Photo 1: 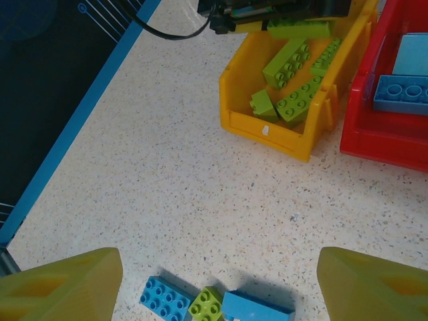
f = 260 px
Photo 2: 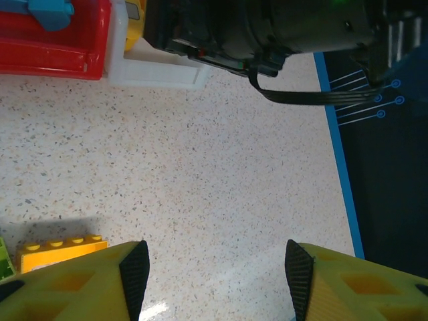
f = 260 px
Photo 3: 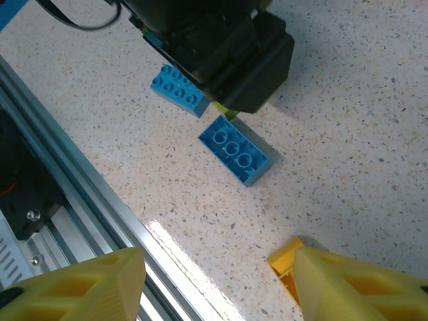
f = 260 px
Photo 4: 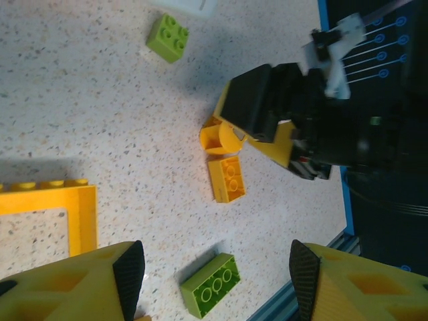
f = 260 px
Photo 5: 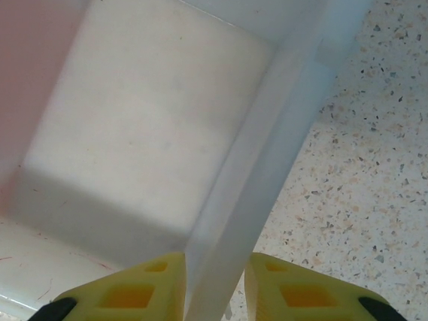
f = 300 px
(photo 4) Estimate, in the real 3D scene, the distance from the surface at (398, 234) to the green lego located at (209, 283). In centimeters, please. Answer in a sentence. That's roughly 50.7 centimeters.
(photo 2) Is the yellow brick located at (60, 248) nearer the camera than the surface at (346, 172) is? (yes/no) Yes.
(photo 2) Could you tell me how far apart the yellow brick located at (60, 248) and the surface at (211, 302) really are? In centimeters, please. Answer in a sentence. It's about 20.0 centimeters.
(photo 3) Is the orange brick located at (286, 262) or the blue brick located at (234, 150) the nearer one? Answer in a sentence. The orange brick is closest.
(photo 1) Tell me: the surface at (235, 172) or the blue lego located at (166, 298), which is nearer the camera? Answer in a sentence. The blue lego located at (166, 298) is closest.
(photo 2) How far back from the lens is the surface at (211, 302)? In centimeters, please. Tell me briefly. About 32.6 centimeters from the camera.
